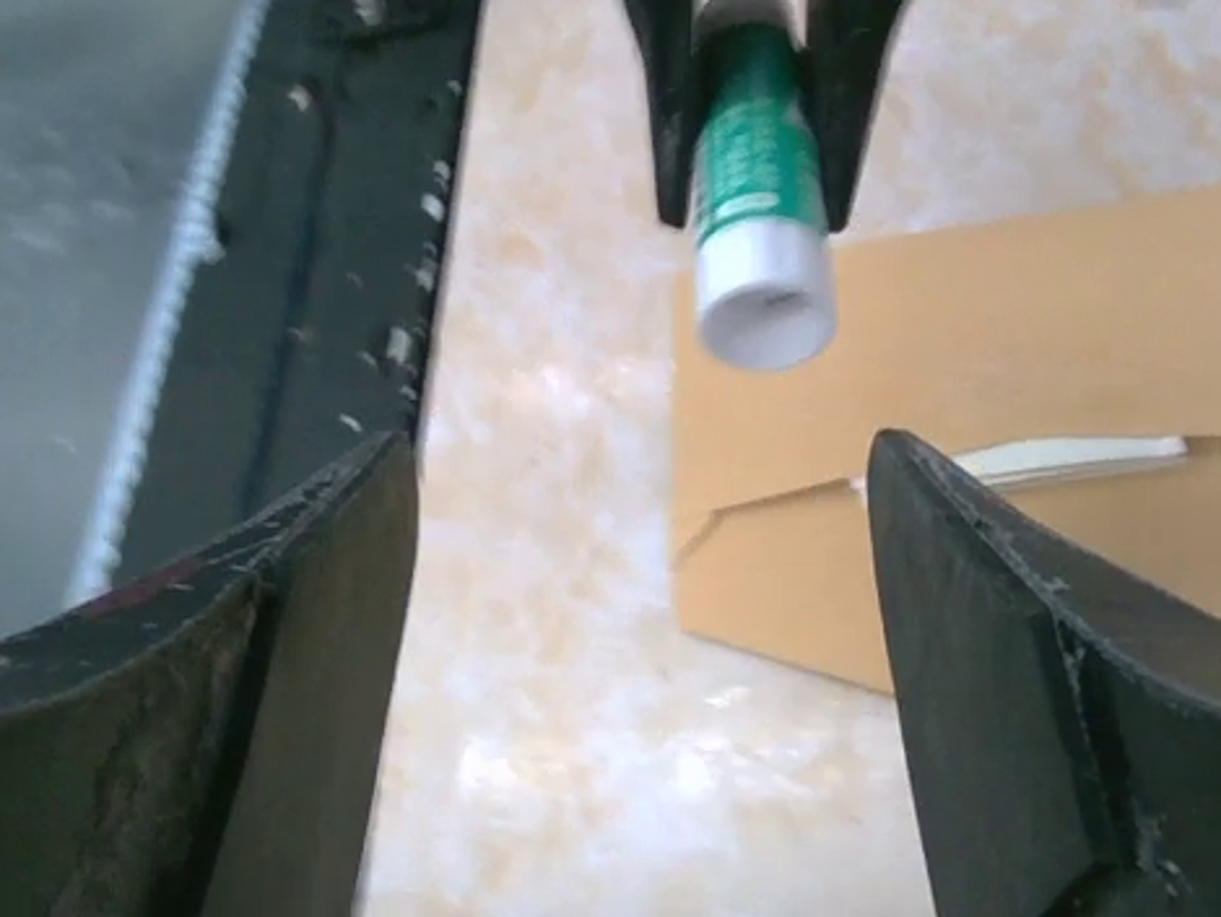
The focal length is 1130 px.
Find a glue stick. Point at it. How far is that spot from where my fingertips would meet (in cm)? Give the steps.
Where the fingertips would meet: pixel (643, 459), depth ≈ 14.9 cm
Glue stick: pixel (759, 203), depth ≈ 15.9 cm
Forward = object depth - fingertip depth = 15.9 - 14.9 = 1.0 cm
Right of the fingertips ≈ 1.6 cm
Down from the fingertips ≈ -3.5 cm
Distance = √(forward² + right² + down²) = √(1.0² + 1.6² + (-3.5)²) = 4.0 cm
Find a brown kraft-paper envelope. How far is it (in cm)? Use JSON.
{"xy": [1157, 315], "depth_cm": 34.7}
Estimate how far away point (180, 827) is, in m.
0.074
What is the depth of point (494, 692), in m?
0.352
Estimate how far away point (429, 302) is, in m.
0.437
